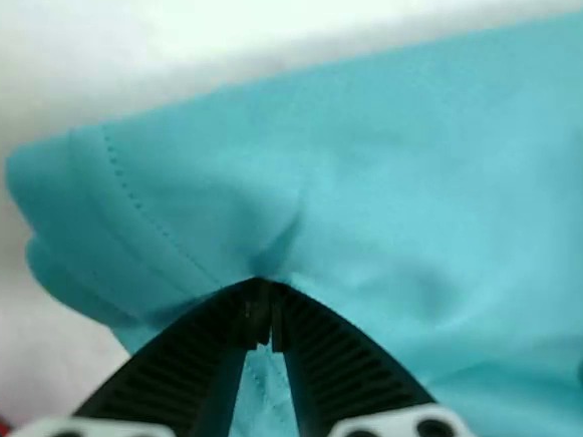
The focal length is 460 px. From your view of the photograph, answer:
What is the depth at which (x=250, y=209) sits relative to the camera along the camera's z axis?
0.378 ft

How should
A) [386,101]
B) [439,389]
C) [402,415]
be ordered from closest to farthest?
1. [402,415]
2. [386,101]
3. [439,389]

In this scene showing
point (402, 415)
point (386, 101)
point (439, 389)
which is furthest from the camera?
point (439, 389)

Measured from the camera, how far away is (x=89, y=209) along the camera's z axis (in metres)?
0.116

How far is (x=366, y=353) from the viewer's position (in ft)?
0.312

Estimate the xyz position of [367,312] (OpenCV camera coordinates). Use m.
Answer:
(0.024, 0.029, 0.143)

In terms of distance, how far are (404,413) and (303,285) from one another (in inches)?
2.32

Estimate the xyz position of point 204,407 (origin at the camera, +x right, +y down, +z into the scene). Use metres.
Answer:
(-0.016, 0.034, 0.082)

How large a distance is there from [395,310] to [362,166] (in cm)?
5.2

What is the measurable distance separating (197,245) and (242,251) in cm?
1.2

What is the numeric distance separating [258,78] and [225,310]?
2.22 inches

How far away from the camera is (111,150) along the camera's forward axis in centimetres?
10.8

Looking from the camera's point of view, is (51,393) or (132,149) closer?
(132,149)

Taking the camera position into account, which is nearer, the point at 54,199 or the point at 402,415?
the point at 402,415

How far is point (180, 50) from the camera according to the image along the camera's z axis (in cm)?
10.2

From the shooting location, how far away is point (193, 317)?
0.349ft

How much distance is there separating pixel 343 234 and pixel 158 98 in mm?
58

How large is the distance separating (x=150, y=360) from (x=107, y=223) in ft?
0.138

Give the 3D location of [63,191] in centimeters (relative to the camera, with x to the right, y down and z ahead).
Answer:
(-5.7, -0.7, 11.4)

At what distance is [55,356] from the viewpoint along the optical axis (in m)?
0.157

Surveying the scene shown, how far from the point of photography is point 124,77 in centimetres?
10.5

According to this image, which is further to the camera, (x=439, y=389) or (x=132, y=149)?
(x=439, y=389)

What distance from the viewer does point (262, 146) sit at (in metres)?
0.108
